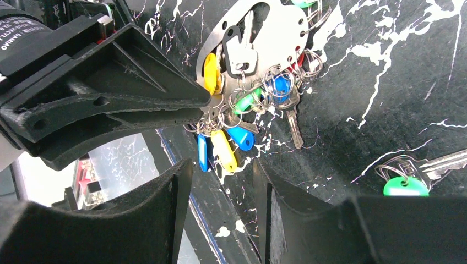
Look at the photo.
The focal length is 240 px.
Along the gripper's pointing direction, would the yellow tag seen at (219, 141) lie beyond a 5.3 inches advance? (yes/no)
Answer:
No
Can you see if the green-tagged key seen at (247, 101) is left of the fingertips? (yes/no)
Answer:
No
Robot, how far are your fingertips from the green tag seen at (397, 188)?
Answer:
11 centimetres
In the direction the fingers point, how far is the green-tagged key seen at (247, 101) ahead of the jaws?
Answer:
8 centimetres
